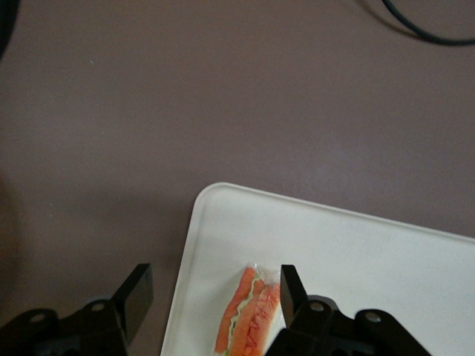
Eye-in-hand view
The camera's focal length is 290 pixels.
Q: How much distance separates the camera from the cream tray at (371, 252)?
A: 33.5 centimetres.
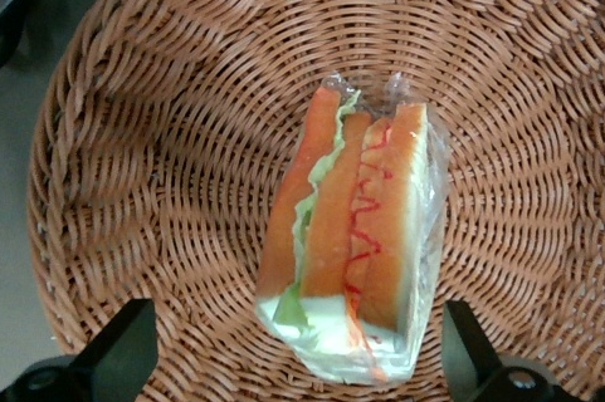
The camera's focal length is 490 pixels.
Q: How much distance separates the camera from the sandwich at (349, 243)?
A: 14.5 centimetres.
